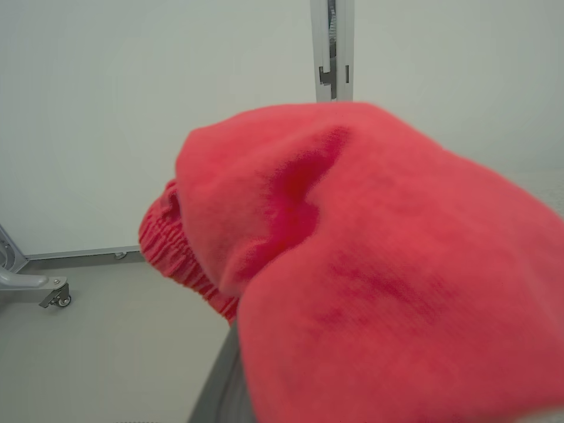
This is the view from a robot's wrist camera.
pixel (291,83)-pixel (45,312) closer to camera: Pixel (291,83)
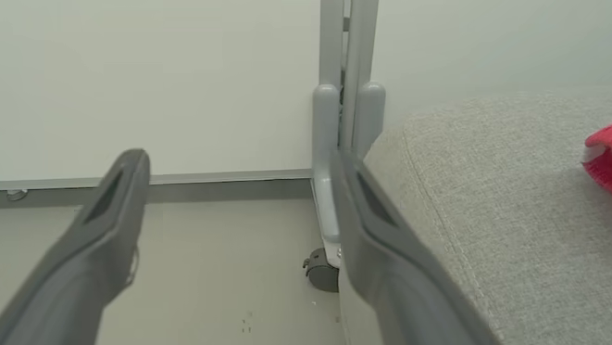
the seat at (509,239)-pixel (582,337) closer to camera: Pixel (582,337)
